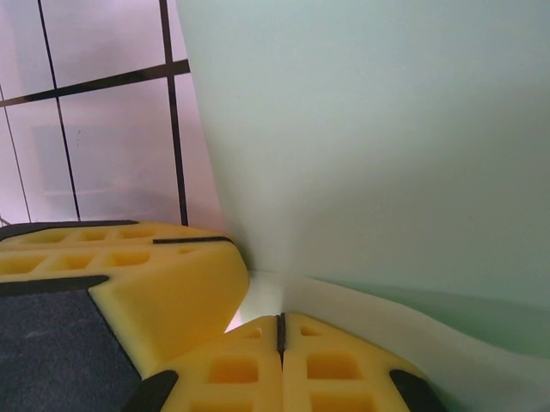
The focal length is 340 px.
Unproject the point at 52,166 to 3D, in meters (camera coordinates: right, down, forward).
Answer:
(-0.128, -0.025, 0.194)

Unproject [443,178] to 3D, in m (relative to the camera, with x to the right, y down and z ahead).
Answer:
(0.030, -0.006, 0.061)

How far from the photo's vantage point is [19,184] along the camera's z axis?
252 millimetres

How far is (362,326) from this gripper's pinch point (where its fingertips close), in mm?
24

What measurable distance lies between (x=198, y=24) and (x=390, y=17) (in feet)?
0.180

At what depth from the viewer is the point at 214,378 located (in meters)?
0.070

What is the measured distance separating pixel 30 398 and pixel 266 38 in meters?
0.091

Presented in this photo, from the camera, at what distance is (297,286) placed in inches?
3.55

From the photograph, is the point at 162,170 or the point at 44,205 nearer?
the point at 162,170

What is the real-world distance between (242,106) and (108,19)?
7.5cm

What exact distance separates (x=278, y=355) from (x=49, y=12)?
0.179 meters

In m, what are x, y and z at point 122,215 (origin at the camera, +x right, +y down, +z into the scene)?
(-0.067, 0.003, 0.150)

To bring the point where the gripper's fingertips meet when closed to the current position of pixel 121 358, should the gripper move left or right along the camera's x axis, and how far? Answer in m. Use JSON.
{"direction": "left", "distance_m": 0.034}

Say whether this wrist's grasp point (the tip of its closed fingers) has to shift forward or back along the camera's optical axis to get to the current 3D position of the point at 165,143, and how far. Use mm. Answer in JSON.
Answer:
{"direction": "forward", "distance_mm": 23}

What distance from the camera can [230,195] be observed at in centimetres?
10.0

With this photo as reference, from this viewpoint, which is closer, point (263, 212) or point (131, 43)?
point (263, 212)

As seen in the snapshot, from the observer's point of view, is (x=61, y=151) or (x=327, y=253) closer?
(x=327, y=253)

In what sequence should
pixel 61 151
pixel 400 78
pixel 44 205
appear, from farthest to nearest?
pixel 44 205, pixel 61 151, pixel 400 78

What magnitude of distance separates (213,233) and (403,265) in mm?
55

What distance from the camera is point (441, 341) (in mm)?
67

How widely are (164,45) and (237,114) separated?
38 millimetres

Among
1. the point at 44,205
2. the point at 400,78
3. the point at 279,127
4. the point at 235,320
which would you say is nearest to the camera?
the point at 400,78

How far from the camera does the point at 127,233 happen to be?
0.102 m

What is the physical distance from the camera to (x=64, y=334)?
0.216ft

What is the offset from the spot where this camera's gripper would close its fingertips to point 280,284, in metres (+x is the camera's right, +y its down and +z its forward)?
(0.000, -0.014, 0.001)

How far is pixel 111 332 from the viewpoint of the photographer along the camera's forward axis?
6.8 cm

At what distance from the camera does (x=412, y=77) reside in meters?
0.061
